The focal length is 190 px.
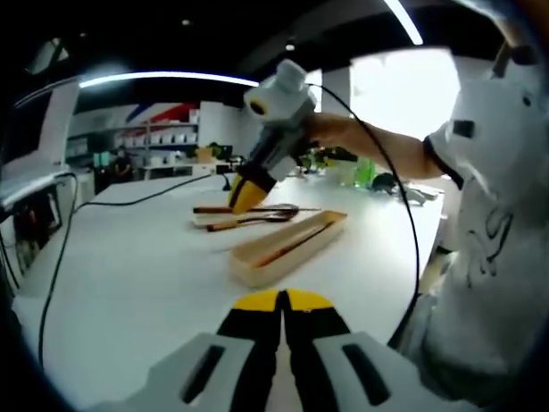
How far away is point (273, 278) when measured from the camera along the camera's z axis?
17.8 centimetres

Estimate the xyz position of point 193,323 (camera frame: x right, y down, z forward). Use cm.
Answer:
(-6.4, 9.0, 11.4)

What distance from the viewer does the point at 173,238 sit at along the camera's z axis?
0.838ft

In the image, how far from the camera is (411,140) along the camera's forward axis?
235mm

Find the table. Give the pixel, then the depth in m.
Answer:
[136, 263], 0.175 m

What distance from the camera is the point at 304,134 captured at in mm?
212

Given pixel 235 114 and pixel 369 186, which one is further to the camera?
pixel 235 114

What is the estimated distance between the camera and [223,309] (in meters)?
0.134

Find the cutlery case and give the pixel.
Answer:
(287, 245)

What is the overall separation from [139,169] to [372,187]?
489.2 centimetres

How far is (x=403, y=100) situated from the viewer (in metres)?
1.763

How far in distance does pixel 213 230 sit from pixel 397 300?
27.5 cm

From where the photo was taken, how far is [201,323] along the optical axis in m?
0.116

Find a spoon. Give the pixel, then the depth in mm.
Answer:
(261,219), 349 mm

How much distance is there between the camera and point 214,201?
18.95 inches

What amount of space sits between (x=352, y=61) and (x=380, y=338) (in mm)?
3380

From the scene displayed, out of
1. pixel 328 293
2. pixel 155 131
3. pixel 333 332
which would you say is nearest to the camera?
pixel 333 332

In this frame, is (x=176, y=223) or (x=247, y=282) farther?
(x=176, y=223)

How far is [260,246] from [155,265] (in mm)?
134

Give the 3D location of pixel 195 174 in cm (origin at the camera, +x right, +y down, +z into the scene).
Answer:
(-122.8, -48.0, 266.9)
